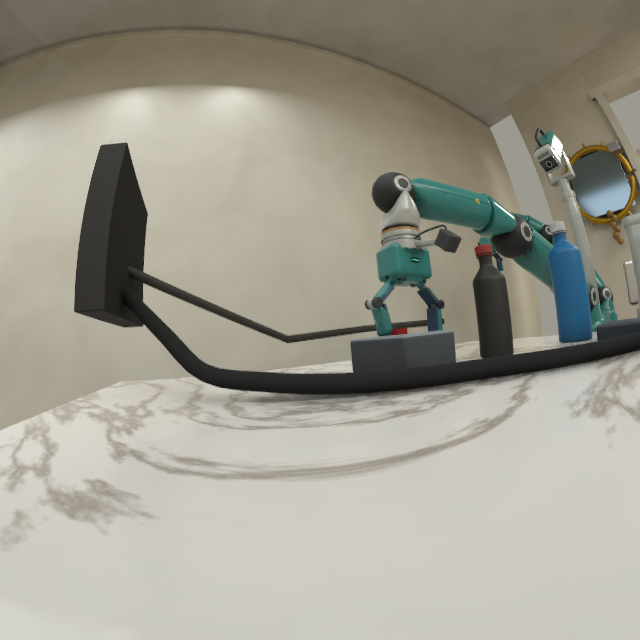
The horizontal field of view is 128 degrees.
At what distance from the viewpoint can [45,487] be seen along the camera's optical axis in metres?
0.062

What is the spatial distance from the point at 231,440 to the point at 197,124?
132.8cm

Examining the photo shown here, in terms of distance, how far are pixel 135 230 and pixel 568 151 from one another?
2376 millimetres

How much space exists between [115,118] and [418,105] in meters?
1.915

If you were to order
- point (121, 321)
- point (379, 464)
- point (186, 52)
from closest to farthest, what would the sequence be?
point (379, 464) → point (121, 321) → point (186, 52)

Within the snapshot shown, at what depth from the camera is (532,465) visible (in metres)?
0.072

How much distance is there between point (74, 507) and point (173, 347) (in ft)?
0.769

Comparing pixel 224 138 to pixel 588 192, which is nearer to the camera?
pixel 224 138

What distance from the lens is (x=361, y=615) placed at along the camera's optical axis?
0.106 feet

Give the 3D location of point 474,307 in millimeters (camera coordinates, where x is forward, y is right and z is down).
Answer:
(1501, 900, -73)

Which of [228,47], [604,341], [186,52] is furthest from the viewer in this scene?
[228,47]

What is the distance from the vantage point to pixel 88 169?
770 mm

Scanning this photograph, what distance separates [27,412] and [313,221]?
138.5 cm

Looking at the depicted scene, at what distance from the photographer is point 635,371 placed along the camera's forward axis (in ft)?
0.396

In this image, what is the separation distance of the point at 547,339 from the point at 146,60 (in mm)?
2041

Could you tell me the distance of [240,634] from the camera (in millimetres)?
27

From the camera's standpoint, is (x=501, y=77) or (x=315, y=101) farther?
(x=501, y=77)

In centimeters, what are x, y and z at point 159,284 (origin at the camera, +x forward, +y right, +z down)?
(37.9, -23.9, -5.3)

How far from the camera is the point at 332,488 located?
0.088 m

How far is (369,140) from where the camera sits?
1.327 m

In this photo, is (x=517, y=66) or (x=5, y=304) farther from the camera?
(x=517, y=66)

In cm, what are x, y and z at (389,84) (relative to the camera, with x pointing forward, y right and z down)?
(149.8, 49.1, -166.3)

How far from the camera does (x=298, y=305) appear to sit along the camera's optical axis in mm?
1076
